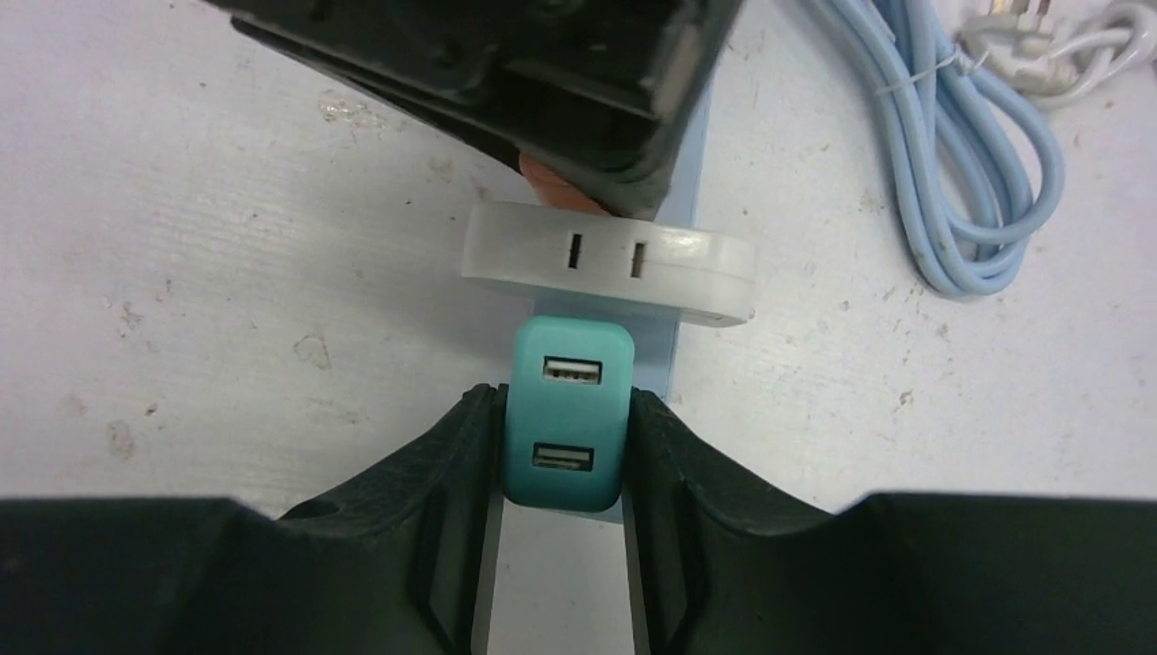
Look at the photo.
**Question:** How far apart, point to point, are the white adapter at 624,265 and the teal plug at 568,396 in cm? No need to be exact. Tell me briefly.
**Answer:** approx 3cm

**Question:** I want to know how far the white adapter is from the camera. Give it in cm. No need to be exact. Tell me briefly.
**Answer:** 13cm from the camera.

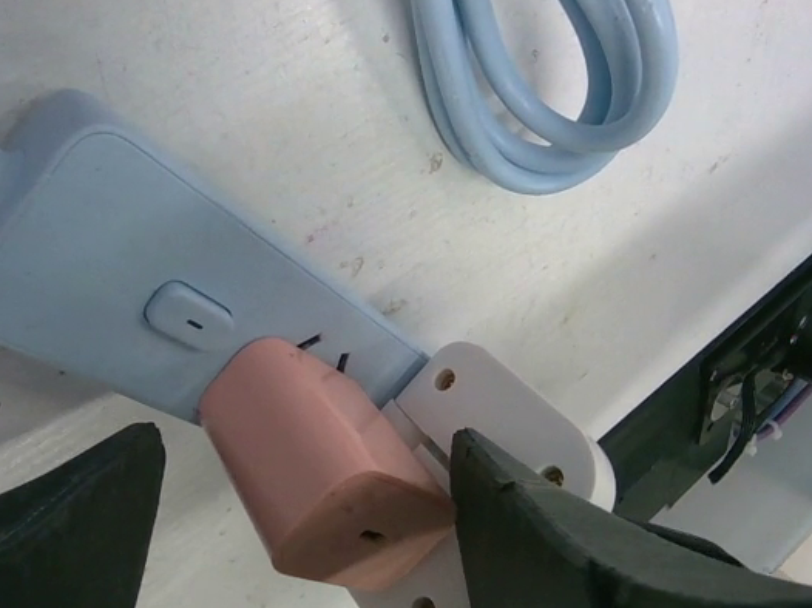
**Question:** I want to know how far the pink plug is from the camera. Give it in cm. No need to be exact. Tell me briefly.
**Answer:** 12cm from the camera.

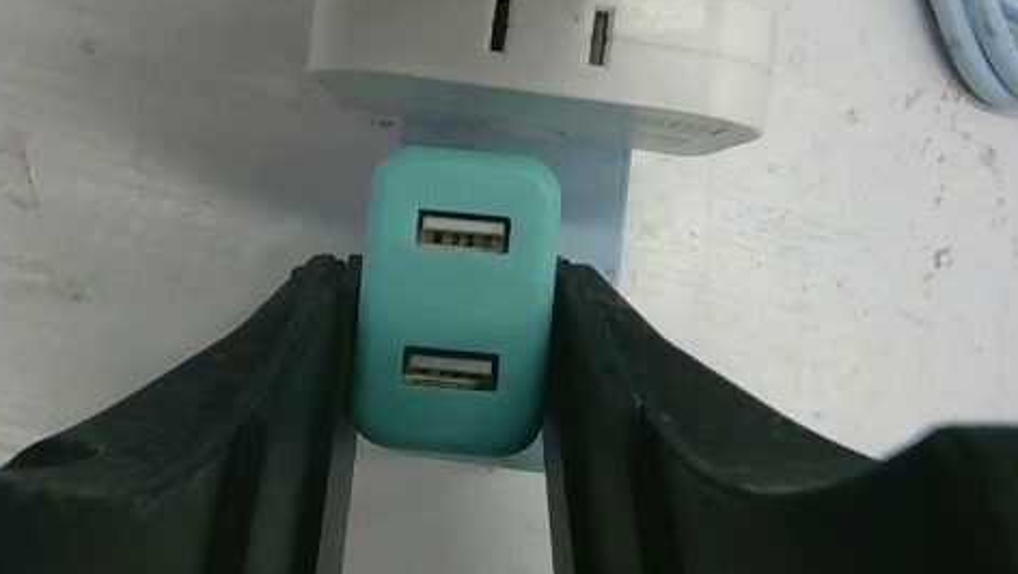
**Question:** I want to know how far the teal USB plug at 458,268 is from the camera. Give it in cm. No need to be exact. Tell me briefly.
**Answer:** 13cm from the camera.

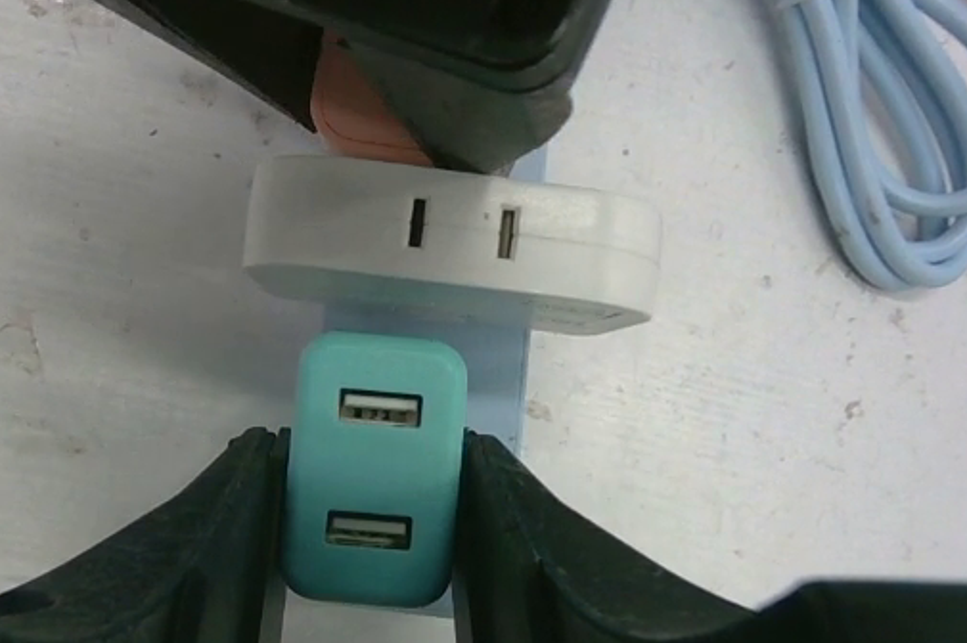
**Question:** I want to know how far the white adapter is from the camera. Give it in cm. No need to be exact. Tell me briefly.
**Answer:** 12cm from the camera.

